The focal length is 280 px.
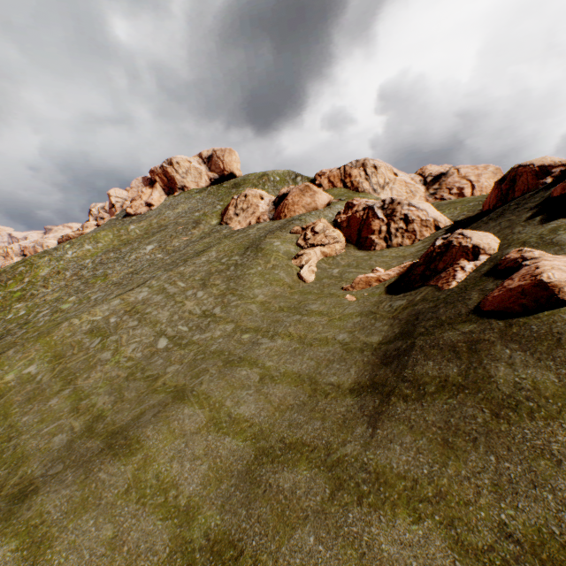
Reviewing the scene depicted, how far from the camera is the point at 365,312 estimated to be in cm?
1705

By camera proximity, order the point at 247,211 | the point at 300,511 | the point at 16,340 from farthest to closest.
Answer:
1. the point at 247,211
2. the point at 16,340
3. the point at 300,511

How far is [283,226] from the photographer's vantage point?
1446 inches

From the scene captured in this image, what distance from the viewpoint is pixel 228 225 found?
5084 cm

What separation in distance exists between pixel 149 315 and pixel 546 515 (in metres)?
25.3

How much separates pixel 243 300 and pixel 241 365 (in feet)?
30.6

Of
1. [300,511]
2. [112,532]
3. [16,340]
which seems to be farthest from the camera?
[16,340]

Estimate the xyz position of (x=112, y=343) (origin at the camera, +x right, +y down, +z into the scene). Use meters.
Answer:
(-12.98, 4.62, 21.58)

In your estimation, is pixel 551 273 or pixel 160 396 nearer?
pixel 551 273

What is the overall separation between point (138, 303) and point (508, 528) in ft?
92.2

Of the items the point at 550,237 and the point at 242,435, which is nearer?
the point at 242,435

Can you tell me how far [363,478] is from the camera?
7.34 m

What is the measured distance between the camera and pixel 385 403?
920cm

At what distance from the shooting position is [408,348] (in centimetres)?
1114

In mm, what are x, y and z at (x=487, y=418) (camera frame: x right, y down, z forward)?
(5262, 3489, 7273)

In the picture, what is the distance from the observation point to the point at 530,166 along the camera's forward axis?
74.5ft

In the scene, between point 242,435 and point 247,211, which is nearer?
point 242,435

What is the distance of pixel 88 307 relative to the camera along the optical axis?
31297mm

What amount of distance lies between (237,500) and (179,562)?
181 cm

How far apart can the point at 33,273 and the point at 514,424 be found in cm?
5998

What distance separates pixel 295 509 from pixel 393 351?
22.4 feet

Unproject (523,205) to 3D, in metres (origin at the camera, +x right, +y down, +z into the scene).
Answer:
(16.34, -5.25, 19.19)

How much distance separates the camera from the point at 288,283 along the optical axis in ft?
83.2
